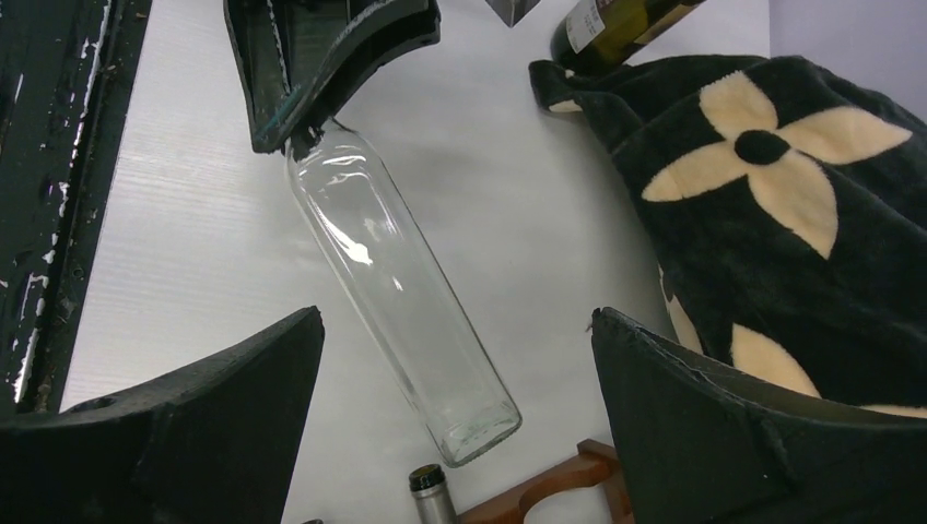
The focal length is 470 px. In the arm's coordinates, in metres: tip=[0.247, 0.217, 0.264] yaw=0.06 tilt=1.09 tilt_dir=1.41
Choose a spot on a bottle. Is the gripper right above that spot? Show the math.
Bottle: at (365, 228)
Where the gripper would land: (376, 325)
Error right in the picture ~ -0.008 m
Error up in the picture ~ 0.051 m
Picture right, in the arm's axes = (cos(yaw), sin(yaw)) = (cos(0.06), sin(0.06)) = (0.998, 0.060)
Picture up, in the arm's axes = (-sin(yaw), cos(yaw)) = (-0.060, 0.998)
Move = error right * picture right + error up * picture up = -0.008 * (0.998, 0.060) + 0.051 * (-0.060, 0.998) = (-0.011, 0.050) m
Goal = tip + move = (0.247, 0.217) + (-0.011, 0.050) = (0.236, 0.267) m
Distance to move = sqrt((-0.011)**2 + 0.050**2) = 0.051 m
Lined up (within 0.02 m)? 0.051 >= 0.02, so no
